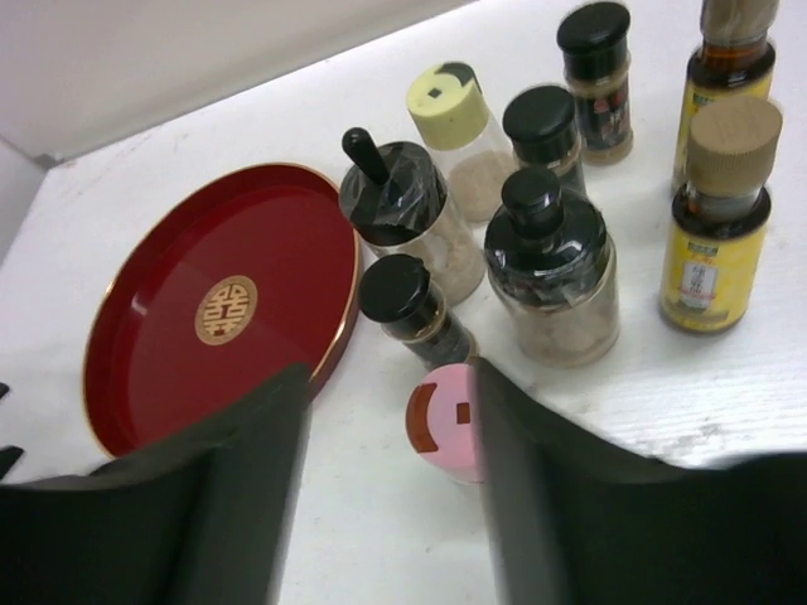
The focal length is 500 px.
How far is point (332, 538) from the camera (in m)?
0.321
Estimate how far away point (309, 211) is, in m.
0.468
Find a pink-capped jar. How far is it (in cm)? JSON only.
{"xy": [441, 410], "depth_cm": 21.8}
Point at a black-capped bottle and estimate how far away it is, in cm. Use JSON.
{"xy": [399, 295], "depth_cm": 25.5}
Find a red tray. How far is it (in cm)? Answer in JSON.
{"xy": [236, 290], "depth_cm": 46.1}
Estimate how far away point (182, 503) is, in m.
0.068
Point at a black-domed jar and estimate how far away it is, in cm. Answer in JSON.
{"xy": [550, 252], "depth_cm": 22.4}
